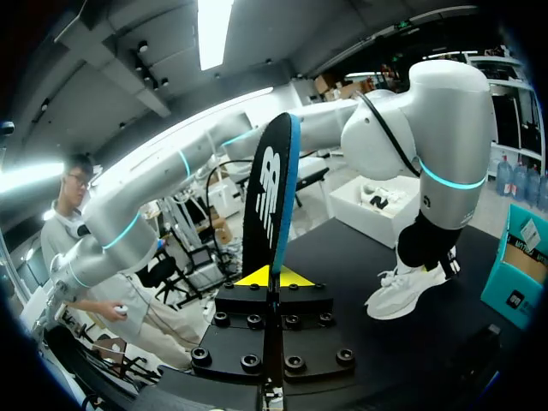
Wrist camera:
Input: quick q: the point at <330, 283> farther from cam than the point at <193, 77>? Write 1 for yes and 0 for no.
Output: 0
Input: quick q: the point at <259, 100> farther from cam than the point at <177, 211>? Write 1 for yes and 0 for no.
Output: 1
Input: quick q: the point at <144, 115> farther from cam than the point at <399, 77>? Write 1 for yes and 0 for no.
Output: 1
